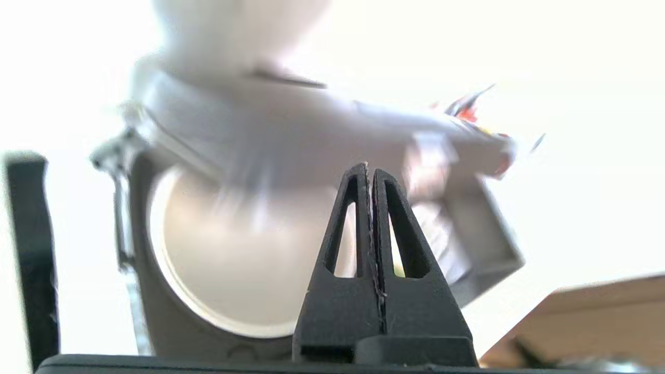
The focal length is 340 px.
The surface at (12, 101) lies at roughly 35.2 cm from the camera.
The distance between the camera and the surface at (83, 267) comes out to 38.0 cm.
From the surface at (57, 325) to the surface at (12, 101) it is 24.2 cm.
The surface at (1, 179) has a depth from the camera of 39.1 cm.
